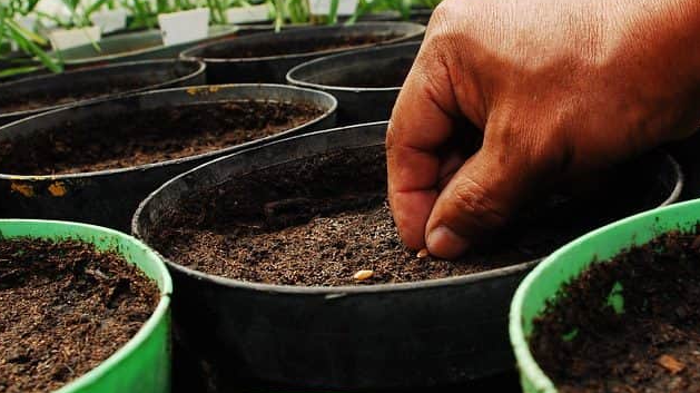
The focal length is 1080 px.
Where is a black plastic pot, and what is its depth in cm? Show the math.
Location: (354, 314)
Opposite edges: (177, 300), (678, 190)
Size in pixels = sqrt((678 - 177)^2 + (300 - 190)^2) = 513 px
Physical size ≈ 22.6 cm
Distance = focal length * physical size / size in pixels = 1080 * 22.6 / 513 = 47.6 cm
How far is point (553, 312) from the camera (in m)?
0.44
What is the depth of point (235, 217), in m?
0.70
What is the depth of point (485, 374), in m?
0.48
